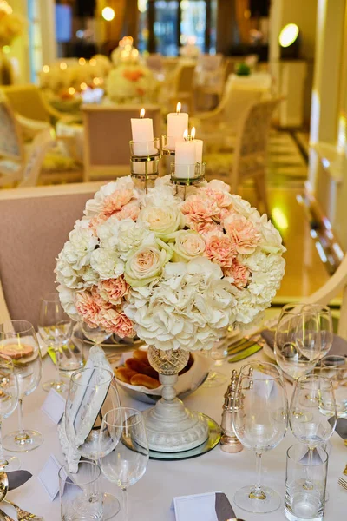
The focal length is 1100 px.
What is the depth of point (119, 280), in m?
1.579
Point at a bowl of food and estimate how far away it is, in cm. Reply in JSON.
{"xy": [148, 377], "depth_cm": 180.1}
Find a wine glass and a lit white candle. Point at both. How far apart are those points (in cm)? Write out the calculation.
Wine glass: pixel (260, 427), depth: about 152.1 cm
Lit white candle: pixel (185, 159), depth: about 165.4 cm
Gap across the image: about 39.6 cm
Depth gap = 165.4 - 152.1 = 13.3 cm
Straight-line distance = sqrt(gap across the image^2 + depth gap^2) = sqrt(39.6^2 + 13.3^2) = 41.8 cm
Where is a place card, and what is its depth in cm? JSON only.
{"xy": [50, 477], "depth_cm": 159.3}
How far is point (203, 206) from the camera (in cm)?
161.6
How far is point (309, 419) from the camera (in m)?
1.579
